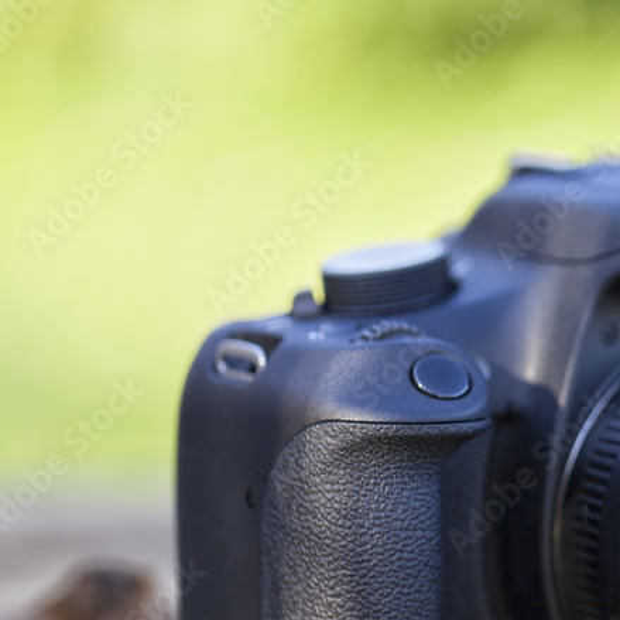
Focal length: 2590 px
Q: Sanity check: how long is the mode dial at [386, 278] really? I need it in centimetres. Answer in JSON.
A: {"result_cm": 2}
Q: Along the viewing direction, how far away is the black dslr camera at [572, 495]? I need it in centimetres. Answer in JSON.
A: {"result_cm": 42}
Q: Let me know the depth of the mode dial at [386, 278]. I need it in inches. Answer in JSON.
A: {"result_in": 17}
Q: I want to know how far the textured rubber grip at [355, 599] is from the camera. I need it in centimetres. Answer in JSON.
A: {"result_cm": 40}
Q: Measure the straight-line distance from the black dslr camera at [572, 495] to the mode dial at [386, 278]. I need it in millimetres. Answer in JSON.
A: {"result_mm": 47}
